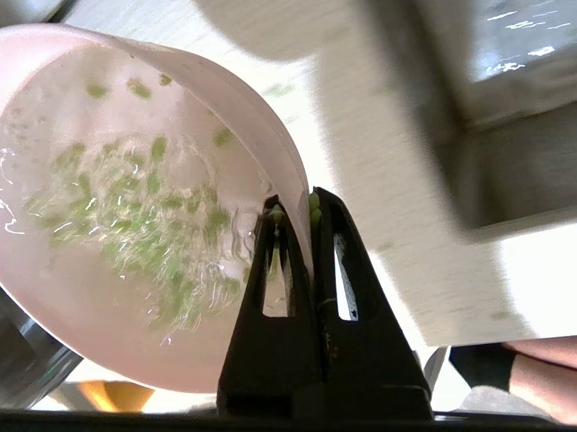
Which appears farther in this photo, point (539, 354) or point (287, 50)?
point (539, 354)

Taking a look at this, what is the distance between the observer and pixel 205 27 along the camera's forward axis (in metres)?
0.29

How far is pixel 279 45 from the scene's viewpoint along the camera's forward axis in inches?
11.14

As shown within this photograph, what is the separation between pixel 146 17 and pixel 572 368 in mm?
1015

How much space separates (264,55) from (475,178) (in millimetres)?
181

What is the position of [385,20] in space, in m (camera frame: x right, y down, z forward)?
(0.063, -0.127, 0.254)

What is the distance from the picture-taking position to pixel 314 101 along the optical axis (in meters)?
0.29

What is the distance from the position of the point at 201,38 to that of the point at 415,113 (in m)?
0.17

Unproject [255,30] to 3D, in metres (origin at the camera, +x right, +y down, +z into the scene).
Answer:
(-0.025, -0.137, 0.284)

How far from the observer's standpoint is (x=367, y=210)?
1.055 feet

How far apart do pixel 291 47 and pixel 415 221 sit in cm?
16.3

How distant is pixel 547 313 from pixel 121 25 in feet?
1.35

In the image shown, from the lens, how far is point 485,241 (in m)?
0.30

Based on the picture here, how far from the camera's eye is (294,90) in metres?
0.29

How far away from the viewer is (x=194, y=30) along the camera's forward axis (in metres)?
0.30

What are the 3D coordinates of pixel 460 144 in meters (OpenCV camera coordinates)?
(0.125, -0.052, 0.288)

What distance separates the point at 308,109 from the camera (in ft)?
0.98

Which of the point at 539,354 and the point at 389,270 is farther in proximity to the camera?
the point at 539,354

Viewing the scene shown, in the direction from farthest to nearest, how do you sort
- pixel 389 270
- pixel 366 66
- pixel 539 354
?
1. pixel 539 354
2. pixel 389 270
3. pixel 366 66

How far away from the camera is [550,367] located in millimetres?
861

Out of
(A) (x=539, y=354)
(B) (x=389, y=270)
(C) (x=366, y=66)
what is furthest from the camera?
(A) (x=539, y=354)

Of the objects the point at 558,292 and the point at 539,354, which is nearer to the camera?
the point at 558,292

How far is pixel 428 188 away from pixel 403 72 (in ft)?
0.28
